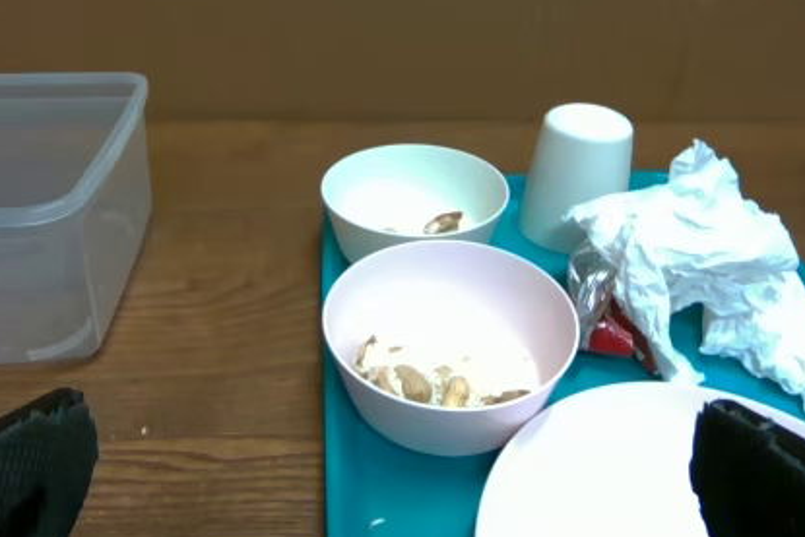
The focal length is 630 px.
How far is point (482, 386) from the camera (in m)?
0.300
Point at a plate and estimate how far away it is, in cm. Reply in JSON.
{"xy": [590, 481], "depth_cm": 26.4}
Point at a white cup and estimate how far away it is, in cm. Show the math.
Location: (580, 161)
Edge pixels: (560, 251), (597, 105)
Apparent span = sqrt((597 - 560)^2 + (251 - 105)^2) = 151 px
True span ≈ 9.9 cm
Depth = focal length * true span / apparent span = 630 * 9.9 / 151 = 41.3 cm
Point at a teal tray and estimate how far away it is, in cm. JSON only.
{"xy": [390, 483], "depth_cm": 26.8}
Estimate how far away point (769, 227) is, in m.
0.330
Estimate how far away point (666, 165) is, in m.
0.543
